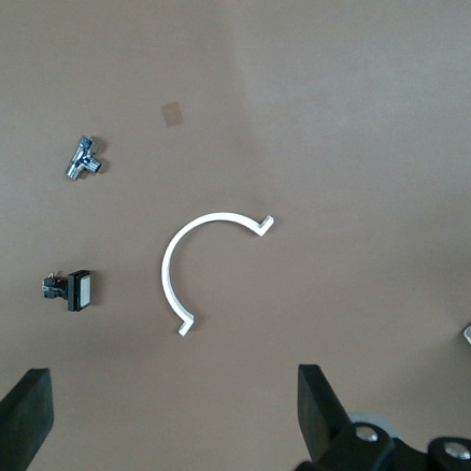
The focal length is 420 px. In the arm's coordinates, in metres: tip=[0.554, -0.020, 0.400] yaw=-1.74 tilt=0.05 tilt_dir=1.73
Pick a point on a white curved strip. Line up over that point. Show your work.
White curved strip: pixel (215, 217)
Where the gripper would land: (209, 232)
Offset right in the picture ≈ 0.010 m
Offset up in the picture ≈ 0.021 m
Picture right, in the arm's axes = (cos(yaw), sin(yaw)) = (cos(-1.74), sin(-1.74)) = (-0.168, -0.986)
Picture up, in the arm's axes = (-sin(yaw), cos(yaw)) = (0.986, -0.168)
Move = offset right * picture right + offset up * picture up = 0.010 * (-0.168, -0.986) + 0.021 * (0.986, -0.168) = (0.019, -0.013) m
New position = tip + move = (0.554, -0.020) + (0.019, -0.013) = (0.573, -0.033) m
Length of the move = sqrt(0.019^2 + (-0.013)^2) = 0.023 m
Already lined up (within 0.02 m)? 0.023 >= 0.02, so no
